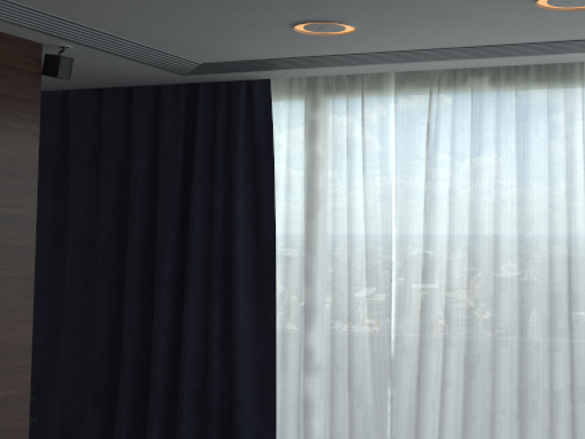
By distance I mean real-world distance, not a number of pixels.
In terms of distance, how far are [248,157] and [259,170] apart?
113 mm

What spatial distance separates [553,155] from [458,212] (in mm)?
541

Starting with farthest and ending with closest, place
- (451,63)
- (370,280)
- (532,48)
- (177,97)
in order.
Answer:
(177,97) > (370,280) > (451,63) > (532,48)

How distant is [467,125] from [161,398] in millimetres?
2122

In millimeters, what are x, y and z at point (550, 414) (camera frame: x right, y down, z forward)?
(1188, 895, 5393)

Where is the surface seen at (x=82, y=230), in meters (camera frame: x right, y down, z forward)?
(-1.13, 0.06, 6.50)

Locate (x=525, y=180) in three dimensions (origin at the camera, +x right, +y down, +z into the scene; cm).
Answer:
(109, -18, 547)

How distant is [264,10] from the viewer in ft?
14.5

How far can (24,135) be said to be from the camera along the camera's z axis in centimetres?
511

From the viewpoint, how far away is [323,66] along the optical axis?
18.3ft

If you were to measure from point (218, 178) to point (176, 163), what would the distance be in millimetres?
261

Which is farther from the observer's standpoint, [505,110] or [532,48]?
[505,110]

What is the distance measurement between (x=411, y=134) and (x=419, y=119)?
8 cm

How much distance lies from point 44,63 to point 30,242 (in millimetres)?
796

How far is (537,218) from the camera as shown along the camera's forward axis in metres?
5.51

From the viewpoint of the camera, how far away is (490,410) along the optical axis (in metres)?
5.53

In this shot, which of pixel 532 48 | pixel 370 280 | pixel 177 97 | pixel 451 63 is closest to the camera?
pixel 532 48

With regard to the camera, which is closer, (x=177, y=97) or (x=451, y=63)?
(x=451, y=63)

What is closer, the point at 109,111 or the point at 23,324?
the point at 23,324

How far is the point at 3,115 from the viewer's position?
499 centimetres

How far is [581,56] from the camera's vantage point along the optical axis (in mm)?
5188

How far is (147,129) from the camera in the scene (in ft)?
20.8

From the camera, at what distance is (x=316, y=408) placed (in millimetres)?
5932
